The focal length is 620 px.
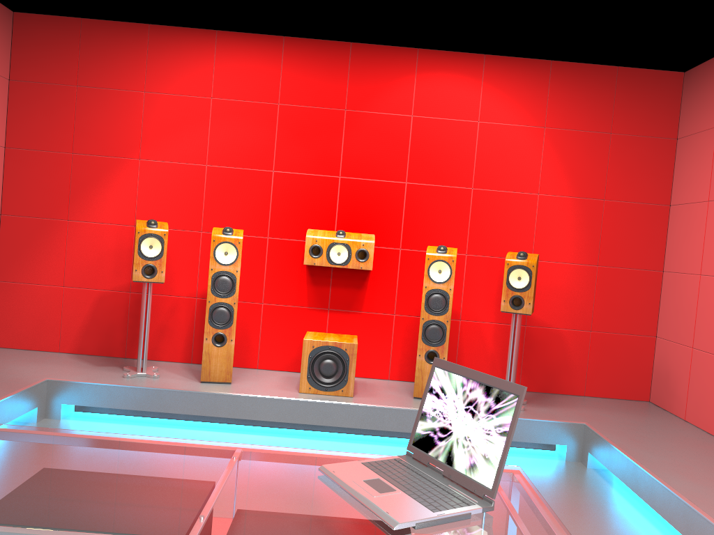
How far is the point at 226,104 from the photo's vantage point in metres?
4.60

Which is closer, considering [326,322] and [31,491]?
[31,491]

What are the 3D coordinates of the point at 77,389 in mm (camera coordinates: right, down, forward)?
(-1757, 764, 3881)

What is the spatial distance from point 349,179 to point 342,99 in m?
0.60

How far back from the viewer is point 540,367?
185 inches

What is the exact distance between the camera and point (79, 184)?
4614 mm

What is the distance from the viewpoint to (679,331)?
4.39 metres

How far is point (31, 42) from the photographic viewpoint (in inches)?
180

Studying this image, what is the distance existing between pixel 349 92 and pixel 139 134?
62.9 inches

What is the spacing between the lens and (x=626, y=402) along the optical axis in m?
4.62

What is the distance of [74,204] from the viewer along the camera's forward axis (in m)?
4.62

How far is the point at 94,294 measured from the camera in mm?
4646

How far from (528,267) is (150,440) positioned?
9.86 feet

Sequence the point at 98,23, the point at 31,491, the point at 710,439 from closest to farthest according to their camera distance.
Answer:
the point at 31,491 → the point at 710,439 → the point at 98,23

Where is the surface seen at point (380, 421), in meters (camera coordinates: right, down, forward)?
(0.15, 0.98, 3.91)

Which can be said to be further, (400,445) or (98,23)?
(98,23)

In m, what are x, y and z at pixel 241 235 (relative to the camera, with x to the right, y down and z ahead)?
(-0.77, -0.22, 4.13)

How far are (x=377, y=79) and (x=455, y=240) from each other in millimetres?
1335

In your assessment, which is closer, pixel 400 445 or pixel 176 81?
pixel 400 445

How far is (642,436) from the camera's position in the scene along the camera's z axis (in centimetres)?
374

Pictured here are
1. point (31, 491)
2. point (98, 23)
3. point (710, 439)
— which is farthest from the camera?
point (98, 23)

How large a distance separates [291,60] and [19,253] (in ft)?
8.18

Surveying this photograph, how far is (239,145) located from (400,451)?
2.47m
